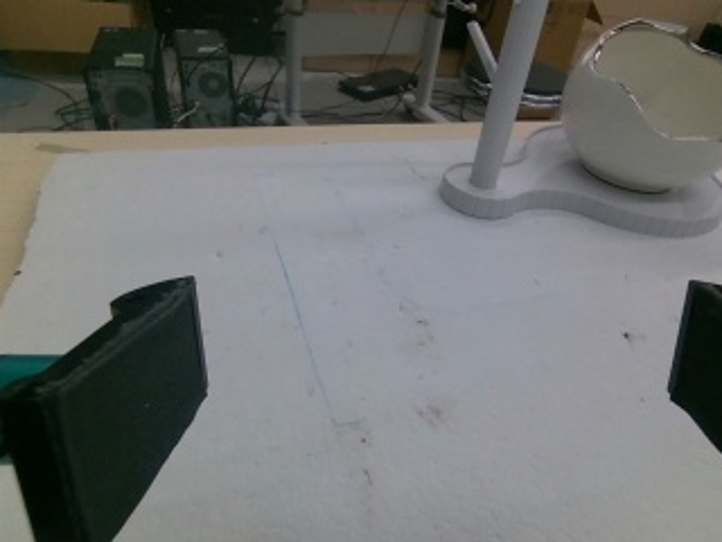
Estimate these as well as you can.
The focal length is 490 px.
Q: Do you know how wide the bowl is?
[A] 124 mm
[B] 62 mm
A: [A]
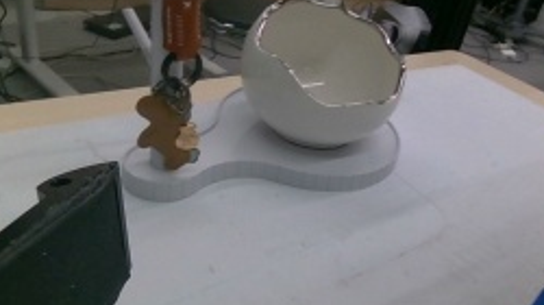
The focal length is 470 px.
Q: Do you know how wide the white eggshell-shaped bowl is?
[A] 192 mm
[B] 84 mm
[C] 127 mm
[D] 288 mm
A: [C]
